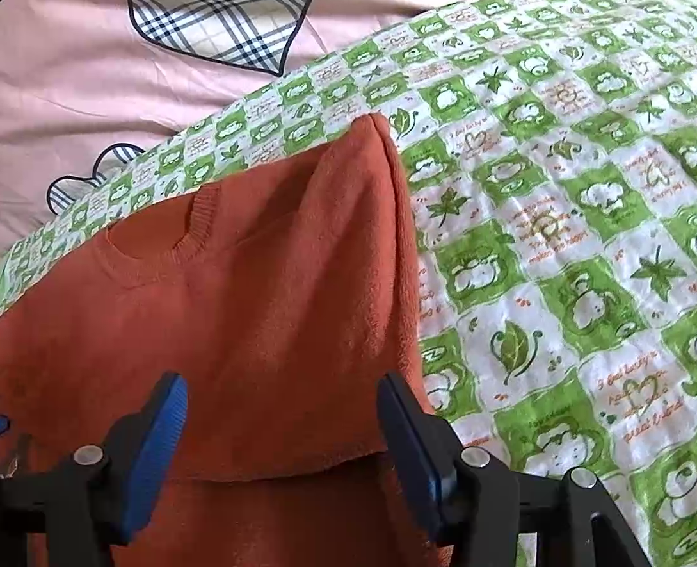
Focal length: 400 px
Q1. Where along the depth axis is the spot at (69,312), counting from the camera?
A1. Roughly 12.7 in

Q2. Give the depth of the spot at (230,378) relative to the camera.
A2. Roughly 8.1 in

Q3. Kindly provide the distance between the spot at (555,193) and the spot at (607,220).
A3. Roughly 1.4 in

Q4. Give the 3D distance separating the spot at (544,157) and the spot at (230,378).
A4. Roughly 9.0 in

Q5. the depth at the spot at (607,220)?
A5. Roughly 6.6 in

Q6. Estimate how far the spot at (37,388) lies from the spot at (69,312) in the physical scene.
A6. Roughly 3.5 in

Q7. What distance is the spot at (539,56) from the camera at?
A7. Roughly 10.4 in

